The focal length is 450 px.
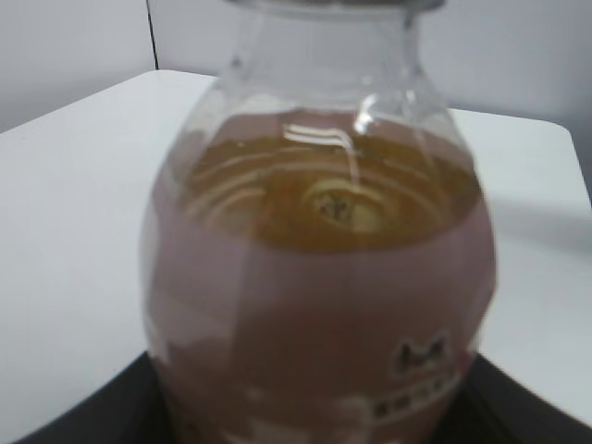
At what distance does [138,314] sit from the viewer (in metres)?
0.240

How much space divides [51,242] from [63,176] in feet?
0.277

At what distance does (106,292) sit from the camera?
0.252 m

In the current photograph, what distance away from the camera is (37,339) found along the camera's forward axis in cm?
22.4

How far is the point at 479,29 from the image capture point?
1.454 ft

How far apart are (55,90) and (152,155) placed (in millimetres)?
198

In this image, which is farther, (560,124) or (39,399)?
(560,124)

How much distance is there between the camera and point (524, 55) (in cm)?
43.9

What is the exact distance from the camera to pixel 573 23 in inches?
16.10

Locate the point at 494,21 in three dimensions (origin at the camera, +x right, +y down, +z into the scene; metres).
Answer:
(0.185, -0.178, 0.435)

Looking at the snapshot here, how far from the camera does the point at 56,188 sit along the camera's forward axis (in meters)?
0.336

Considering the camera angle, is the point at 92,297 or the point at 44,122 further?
the point at 44,122

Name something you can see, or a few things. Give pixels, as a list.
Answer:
- bottle (320, 277)

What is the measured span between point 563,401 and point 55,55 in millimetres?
527

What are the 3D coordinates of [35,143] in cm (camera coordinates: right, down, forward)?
(-22.6, -5.6, 39.2)

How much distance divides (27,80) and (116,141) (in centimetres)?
15.0

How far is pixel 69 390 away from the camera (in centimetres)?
20.2

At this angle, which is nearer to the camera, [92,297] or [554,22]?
[92,297]
